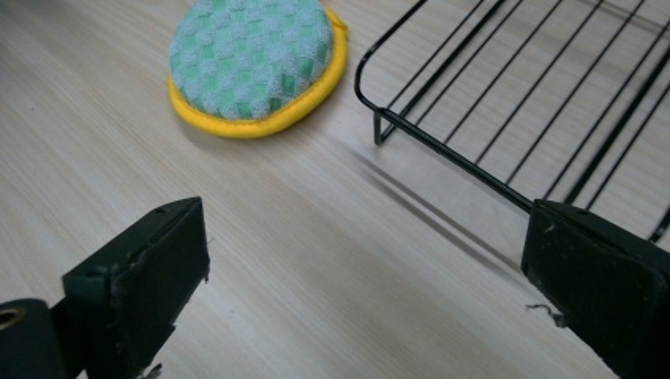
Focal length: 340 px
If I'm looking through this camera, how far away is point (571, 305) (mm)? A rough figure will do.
77 mm
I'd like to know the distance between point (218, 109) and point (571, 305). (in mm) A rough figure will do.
188 mm
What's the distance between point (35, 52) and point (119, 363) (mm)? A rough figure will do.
313 mm
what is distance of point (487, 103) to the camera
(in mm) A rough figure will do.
218 mm
